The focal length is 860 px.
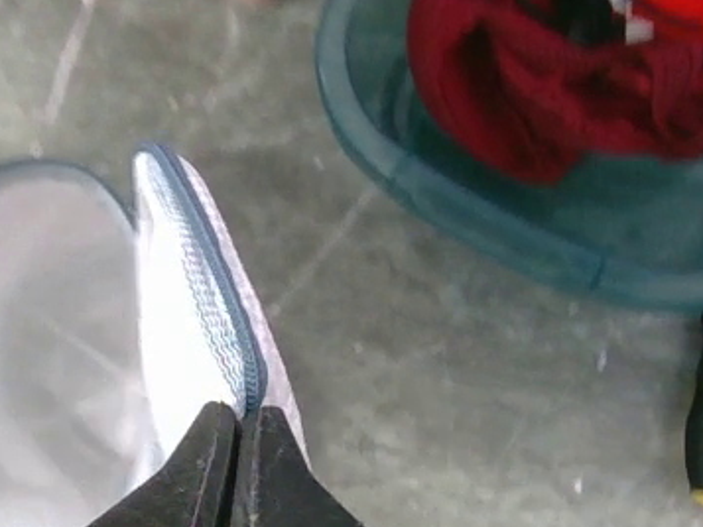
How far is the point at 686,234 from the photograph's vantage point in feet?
1.556

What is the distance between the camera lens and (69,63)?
50.3 cm

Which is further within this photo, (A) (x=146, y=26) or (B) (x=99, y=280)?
(A) (x=146, y=26)

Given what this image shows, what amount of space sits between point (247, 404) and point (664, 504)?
1.216ft

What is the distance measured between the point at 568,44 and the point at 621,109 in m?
0.042

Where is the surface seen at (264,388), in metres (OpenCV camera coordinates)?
(-0.015, 0.021, 0.142)

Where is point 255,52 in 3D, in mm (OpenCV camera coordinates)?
(-58, -123, 505)

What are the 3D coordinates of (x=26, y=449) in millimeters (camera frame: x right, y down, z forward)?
(-132, 75, 332)

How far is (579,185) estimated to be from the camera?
0.482m

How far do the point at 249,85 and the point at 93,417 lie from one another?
0.777 ft

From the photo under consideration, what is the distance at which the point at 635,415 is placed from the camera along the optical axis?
457mm

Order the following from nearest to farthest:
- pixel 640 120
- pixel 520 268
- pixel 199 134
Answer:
pixel 520 268
pixel 640 120
pixel 199 134

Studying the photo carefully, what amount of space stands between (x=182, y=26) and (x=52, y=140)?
102 mm

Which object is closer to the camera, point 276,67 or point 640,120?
point 640,120

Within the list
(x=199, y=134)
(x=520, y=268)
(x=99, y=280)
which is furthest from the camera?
(x=199, y=134)

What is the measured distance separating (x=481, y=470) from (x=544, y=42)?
21.8 centimetres

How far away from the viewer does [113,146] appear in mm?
491

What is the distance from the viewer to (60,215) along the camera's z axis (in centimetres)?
32.3

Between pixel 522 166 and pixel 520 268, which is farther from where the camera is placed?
pixel 522 166

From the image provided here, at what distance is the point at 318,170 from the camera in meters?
0.489

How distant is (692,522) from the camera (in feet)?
1.460

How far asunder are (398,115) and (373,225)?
6.4cm

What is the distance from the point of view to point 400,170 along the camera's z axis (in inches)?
15.73
